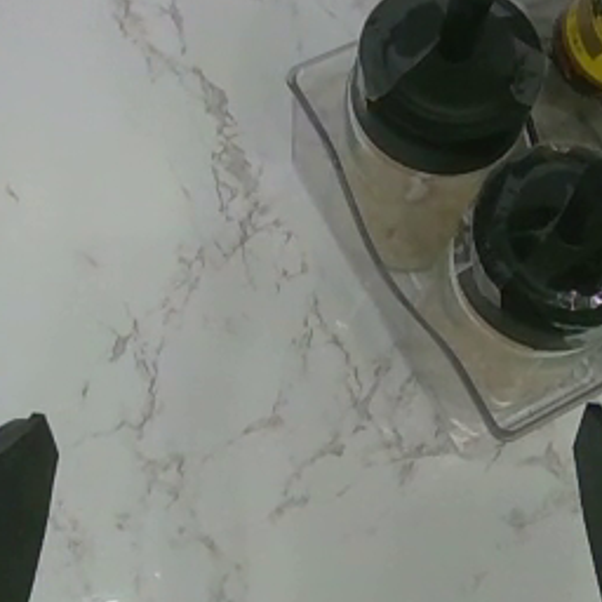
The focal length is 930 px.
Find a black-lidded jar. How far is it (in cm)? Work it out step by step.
Position in the image: (452, 62)
Endpoints: (351, 82), (516, 144)
Span in pixels = sqrt((516 - 351)^2 + (144 - 82)^2) = 176 px
Real span: about 5.8 cm
Depth = focal length * real span / span in pixels = 930 * 5.8 / 176 = 30.6 cm
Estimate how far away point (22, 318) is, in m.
0.375
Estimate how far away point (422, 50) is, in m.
0.292
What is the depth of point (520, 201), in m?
0.282
